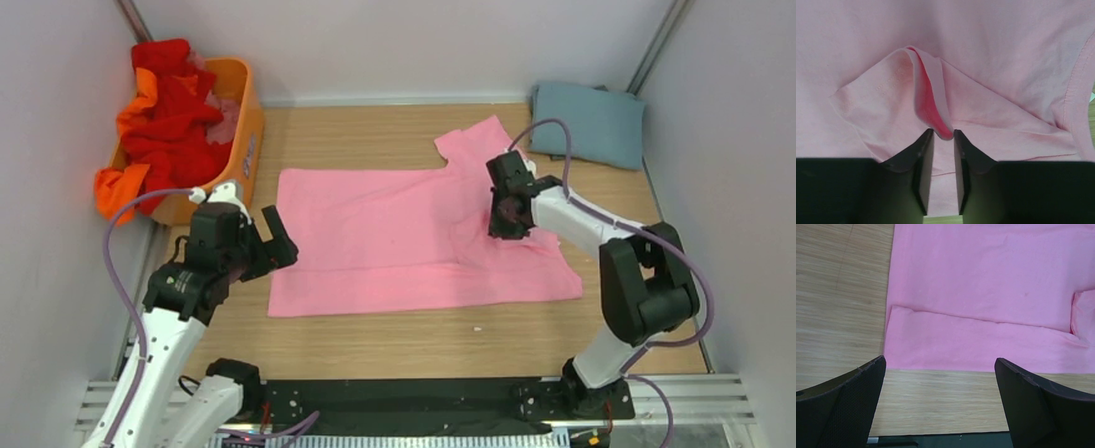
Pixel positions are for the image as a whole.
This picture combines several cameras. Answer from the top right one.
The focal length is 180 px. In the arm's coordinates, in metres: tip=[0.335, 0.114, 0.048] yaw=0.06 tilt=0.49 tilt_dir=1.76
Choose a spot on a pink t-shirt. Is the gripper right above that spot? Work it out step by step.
Pink t-shirt: pixel (931, 107)
Going straight down, the gripper lands at: (943, 132)
Gap right in the picture ~ -0.011 m
Gap up in the picture ~ 0.019 m
Picture right, in the arm's axes = (cos(yaw), sin(yaw)) = (cos(0.06), sin(0.06)) = (0.998, 0.060)
Picture up, in the arm's axes = (-sin(yaw), cos(yaw)) = (-0.060, 0.998)
Move = gap right * picture right + gap up * picture up = -0.011 * (0.998, 0.060) + 0.019 * (-0.060, 0.998) = (-0.012, 0.018) m
New position = tip + move = (0.335, 0.114) + (-0.012, 0.018) = (0.323, 0.132) m
Length of the move = sqrt((-0.012)**2 + 0.018**2) = 0.022 m
Lined up (within 0.02 m)? 0.022 >= 0.02, so no
